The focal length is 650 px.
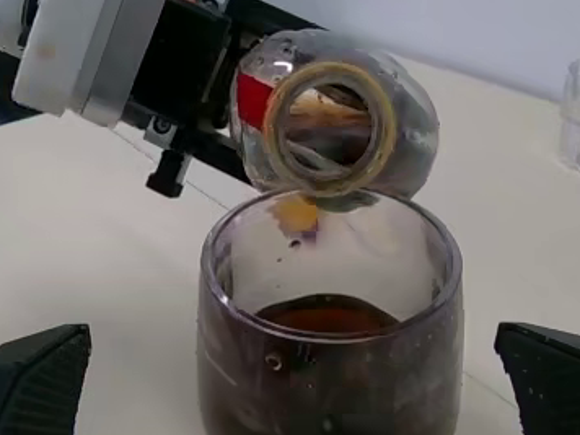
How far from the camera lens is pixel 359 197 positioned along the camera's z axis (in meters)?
0.181

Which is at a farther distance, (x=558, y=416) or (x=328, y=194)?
(x=328, y=194)

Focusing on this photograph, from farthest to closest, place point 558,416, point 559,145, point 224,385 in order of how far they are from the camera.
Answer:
point 559,145 → point 224,385 → point 558,416

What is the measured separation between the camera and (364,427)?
0.157 meters

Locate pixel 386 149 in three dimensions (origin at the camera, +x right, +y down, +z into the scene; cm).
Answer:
(2.4, -1.7, 17.0)

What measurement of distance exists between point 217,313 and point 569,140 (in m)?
0.523

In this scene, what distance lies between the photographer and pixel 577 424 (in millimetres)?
82

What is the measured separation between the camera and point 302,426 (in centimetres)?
15.6

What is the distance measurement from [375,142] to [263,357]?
62mm

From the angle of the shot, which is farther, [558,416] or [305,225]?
[305,225]

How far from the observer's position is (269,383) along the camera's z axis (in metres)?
0.155

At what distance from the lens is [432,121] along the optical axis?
0.617ft

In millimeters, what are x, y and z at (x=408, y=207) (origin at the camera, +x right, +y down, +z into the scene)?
(31, -2, 175)

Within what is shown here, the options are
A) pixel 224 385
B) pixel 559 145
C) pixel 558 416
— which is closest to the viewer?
pixel 558 416

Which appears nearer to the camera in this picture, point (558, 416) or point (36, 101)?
point (558, 416)

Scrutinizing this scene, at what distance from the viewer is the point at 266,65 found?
17.2cm

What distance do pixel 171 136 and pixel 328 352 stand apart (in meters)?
0.104

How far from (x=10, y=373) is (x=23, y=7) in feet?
0.555

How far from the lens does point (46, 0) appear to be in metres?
0.174

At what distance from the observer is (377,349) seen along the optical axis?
0.150 metres

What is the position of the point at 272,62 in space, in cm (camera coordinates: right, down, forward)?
(-0.5, -4.0, 17.2)

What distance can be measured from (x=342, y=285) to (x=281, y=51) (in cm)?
6.8
